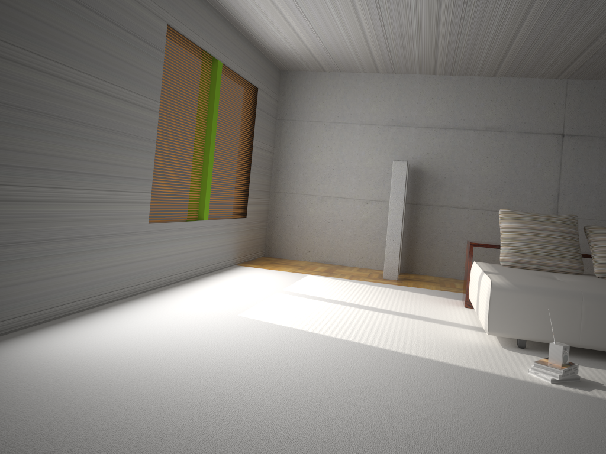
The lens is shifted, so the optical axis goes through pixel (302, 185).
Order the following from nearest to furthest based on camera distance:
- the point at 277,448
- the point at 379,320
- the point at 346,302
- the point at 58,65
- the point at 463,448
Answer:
the point at 277,448 < the point at 463,448 < the point at 58,65 < the point at 379,320 < the point at 346,302

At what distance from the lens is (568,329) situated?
158 inches

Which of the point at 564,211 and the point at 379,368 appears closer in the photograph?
the point at 379,368

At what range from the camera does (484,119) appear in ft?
26.4

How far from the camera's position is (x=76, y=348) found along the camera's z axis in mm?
3219

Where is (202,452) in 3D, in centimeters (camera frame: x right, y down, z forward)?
(-40, 107, 209)

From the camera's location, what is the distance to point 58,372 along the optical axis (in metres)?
2.80

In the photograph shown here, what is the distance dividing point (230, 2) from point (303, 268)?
153 inches

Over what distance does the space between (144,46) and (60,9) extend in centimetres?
110

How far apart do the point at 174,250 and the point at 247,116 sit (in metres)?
2.70

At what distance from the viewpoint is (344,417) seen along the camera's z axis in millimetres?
2545

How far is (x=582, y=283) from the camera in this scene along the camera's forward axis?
14.8 feet

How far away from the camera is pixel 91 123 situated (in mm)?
4039

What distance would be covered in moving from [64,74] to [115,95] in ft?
2.07

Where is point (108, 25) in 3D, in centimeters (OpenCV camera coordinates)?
(-154, -127, 415)

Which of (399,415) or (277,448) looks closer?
(277,448)

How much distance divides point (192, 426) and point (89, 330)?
1.66 metres

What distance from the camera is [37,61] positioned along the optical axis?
11.3 feet

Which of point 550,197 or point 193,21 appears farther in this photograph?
point 550,197

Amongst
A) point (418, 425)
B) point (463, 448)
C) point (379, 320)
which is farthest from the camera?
point (379, 320)

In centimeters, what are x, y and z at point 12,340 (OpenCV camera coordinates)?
(-181, 97, 326)

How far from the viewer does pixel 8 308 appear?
3.37 meters

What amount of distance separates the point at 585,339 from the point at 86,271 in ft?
12.8
